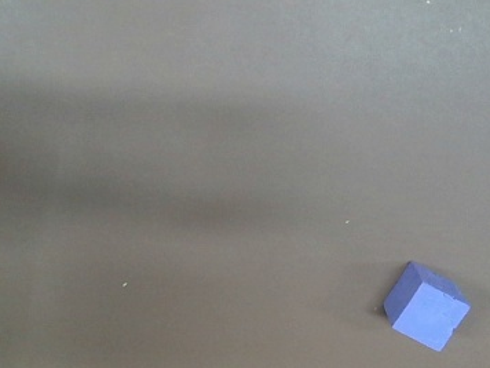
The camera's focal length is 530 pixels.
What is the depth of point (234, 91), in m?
0.54
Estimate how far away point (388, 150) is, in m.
0.55
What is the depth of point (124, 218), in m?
0.58
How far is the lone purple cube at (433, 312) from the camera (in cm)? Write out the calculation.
True size ≈ 7.8 cm
Edges: (393, 285), (456, 327)
Size in pixels = √((456 − 393)² + (327 − 285)²) = 76 px
Depth = focal length × true size / size in pixels = 530 × 7.8 / 76 = 54.4 cm
